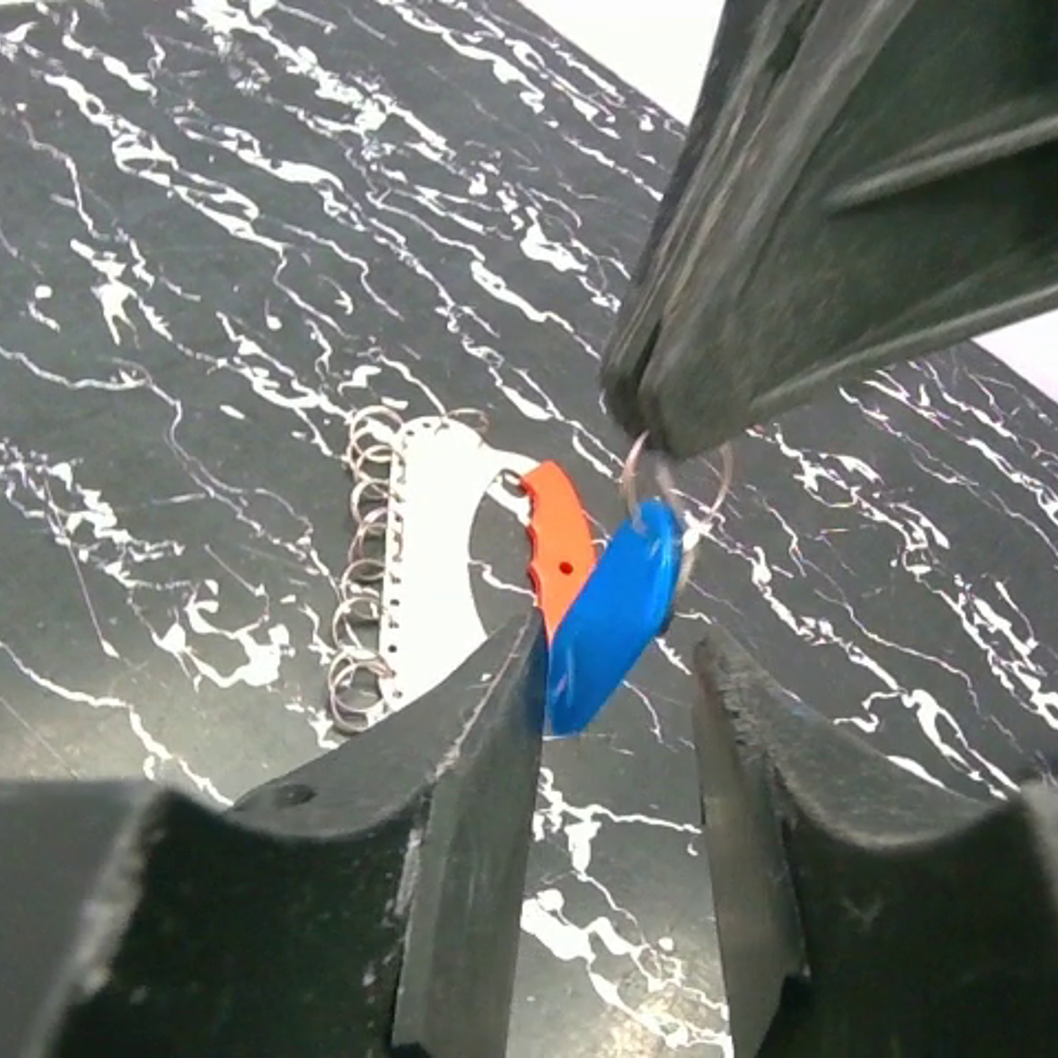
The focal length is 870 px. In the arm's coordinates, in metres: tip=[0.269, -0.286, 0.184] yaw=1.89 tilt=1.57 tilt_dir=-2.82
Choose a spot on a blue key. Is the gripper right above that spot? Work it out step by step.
Blue key: at (620, 611)
Going straight down, the gripper lands at: (614, 644)
Offset right in the image ≈ -0.007 m
Offset up in the image ≈ -0.009 m (measured parallel to the ground, though from here the point appears above the landing spot)
Image right, in the arm's axes = (cos(yaw), sin(yaw)) = (cos(1.89), sin(1.89)) = (-0.314, 0.949)
Image up, in the arm's axes = (-sin(yaw), cos(yaw)) = (-0.949, -0.314)
Move = offset right · image right + offset up · image up = -0.007 · (-0.314, 0.949) + (-0.009) · (-0.949, -0.314) = (0.011, -0.004) m
Goal = tip + move = (0.269, -0.286) + (0.011, -0.004) = (0.280, -0.290) m
Length of the move = √(0.011² + (-0.004)²) = 0.012 m
Lined up (within 0.02 m)? 0.012 < 0.02, so yes
